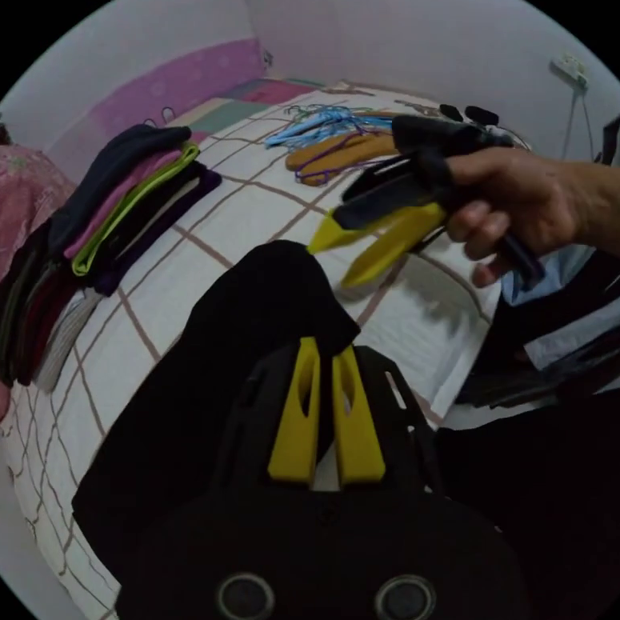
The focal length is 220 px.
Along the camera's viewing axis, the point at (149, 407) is 27.7 cm out.
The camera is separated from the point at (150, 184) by 40.5 cm.
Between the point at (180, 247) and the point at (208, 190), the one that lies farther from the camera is the point at (208, 190).
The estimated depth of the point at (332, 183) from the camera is 50.2 cm.
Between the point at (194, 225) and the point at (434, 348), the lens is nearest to the point at (434, 348).
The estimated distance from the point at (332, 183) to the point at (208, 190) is 34.0 cm.
